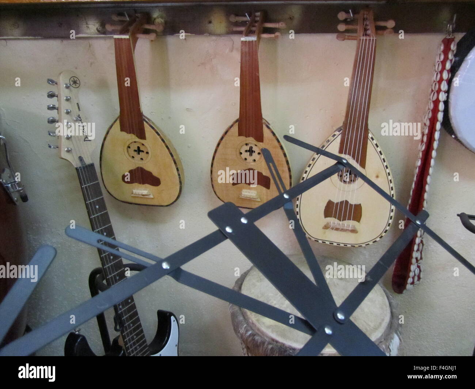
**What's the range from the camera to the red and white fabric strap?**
89.6 centimetres.

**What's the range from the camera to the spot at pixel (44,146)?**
102.7 centimetres.

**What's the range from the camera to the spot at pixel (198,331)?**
117.9 centimetres.

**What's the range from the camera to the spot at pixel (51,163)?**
104.3 centimetres.

